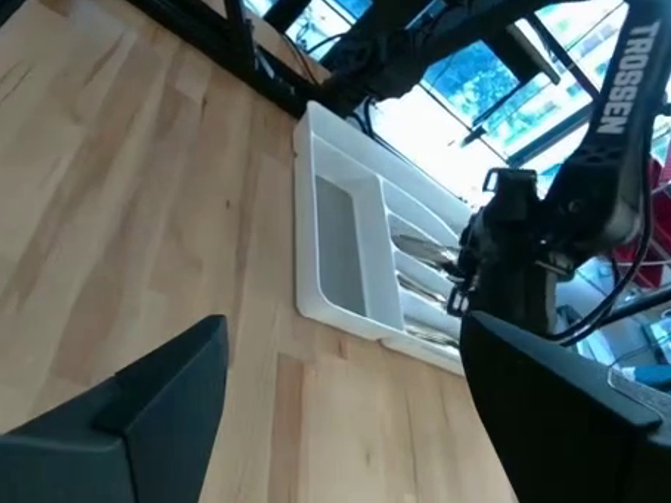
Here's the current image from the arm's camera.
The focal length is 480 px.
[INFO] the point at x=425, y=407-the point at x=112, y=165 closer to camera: the point at x=112, y=165
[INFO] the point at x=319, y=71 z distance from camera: 76.7 cm
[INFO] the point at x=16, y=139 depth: 35.5 cm
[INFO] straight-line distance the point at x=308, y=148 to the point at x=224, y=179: 11.7 cm
